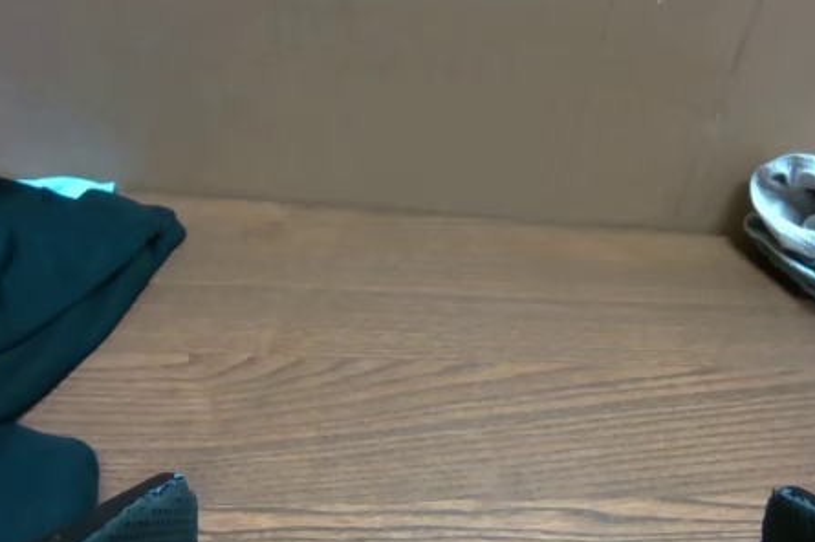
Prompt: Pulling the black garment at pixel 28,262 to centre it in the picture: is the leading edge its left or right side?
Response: right

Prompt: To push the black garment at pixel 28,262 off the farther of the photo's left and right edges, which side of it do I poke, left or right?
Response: left

